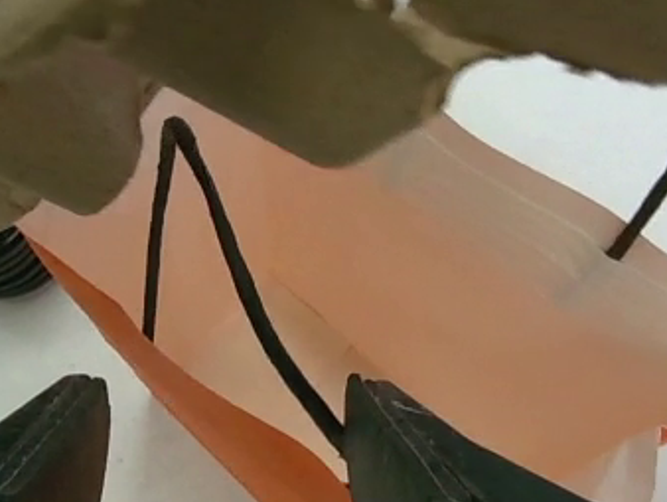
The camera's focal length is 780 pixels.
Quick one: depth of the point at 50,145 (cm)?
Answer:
About 12.8 centimetres.
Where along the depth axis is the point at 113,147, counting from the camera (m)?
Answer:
About 0.133 metres.
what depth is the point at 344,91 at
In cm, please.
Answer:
About 8.1 centimetres.
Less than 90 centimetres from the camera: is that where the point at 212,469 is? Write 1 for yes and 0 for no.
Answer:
1
